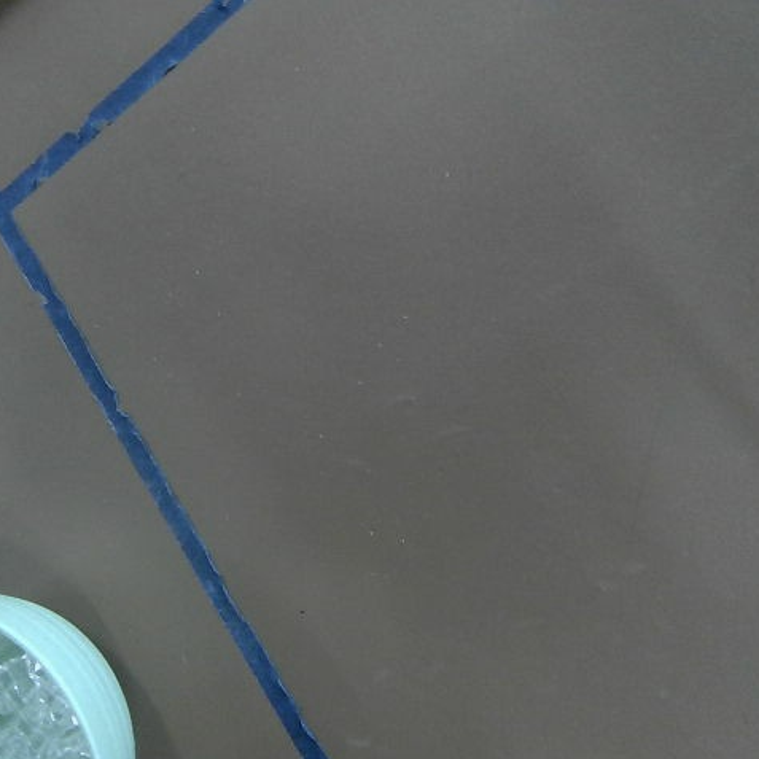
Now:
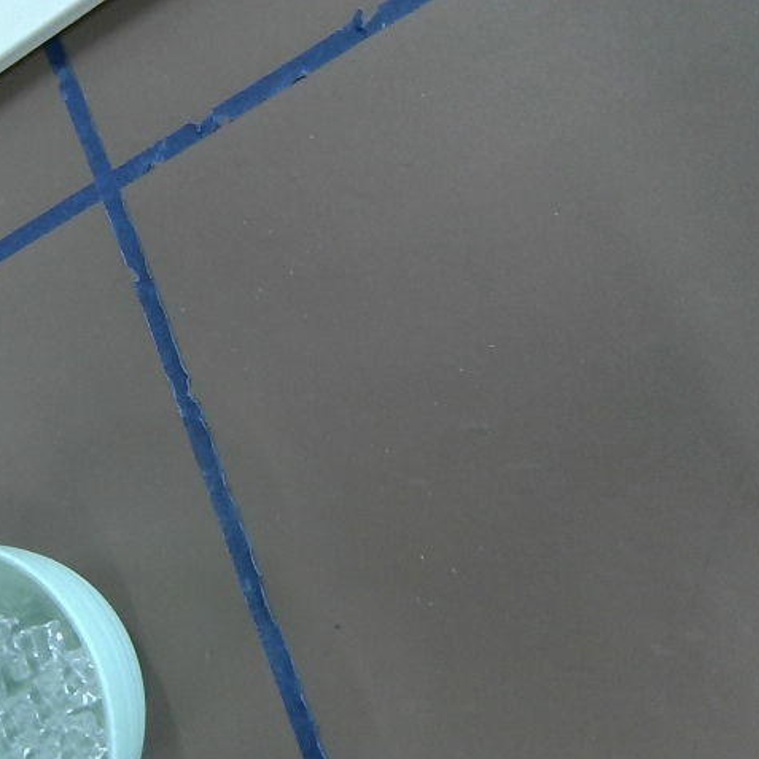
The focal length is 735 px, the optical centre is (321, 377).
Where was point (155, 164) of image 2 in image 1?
[40, 180]
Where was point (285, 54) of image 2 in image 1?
[151, 46]
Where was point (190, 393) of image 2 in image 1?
[119, 409]
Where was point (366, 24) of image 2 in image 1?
[227, 2]
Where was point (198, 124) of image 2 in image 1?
[76, 132]
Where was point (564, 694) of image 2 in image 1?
[523, 641]
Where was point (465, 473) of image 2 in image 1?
[399, 446]
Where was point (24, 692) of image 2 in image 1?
[14, 724]
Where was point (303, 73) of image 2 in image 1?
[172, 63]
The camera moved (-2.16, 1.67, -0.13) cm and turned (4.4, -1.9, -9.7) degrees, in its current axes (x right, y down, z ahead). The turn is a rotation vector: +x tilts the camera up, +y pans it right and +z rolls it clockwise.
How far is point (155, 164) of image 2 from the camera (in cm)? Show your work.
In image 1: (40, 180)
Lens distortion: small
With the camera's turn undone = (40, 180) rotated by (-4.4, 1.9, 9.7) degrees = (104, 200)
Disparity in x = 104 - 155 = -51 px
Pixels from centre = 104 - 321 = -217 px
Depth = (focal length * move right - pixels from centre * move ahead) / disparity = (735 * (-2.16) - (-217) * (-0.13)) / (-51) = (-1587.6 - 28.21) / (-51) = -1615.81 / (-51) = 31.7 cm
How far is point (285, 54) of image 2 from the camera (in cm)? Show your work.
In image 1: (151, 46)
Lens distortion: small
With the camera's turn undone = (151, 46) rotated by (-4.4, 1.9, 9.7) degrees = (233, 93)
Disparity in x = 233 - 285 = -52 px
Pixels from centre = 233 - 321 = -88 px
Depth = (focal length * move right - pixels from centre * move ahead) / disparity = (735 * (-2.16) - (-88) * (-0.13)) / (-52) = (-1587.6 - 11.44) / (-52) = -1599.04 / (-52) = 30.8 cm
